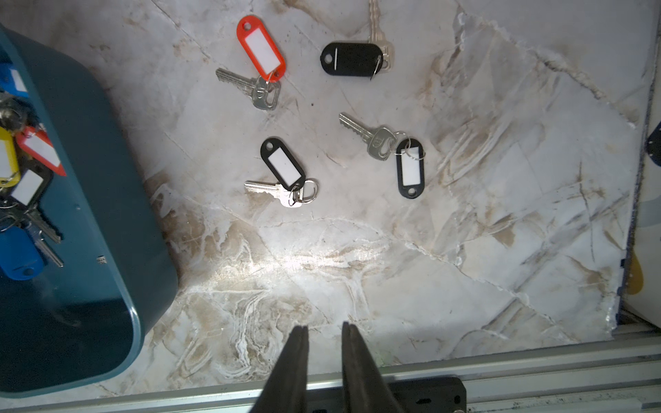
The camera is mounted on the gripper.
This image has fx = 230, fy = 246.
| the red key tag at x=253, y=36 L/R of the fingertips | Left |
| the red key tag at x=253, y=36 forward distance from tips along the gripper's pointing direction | 15.4 cm |
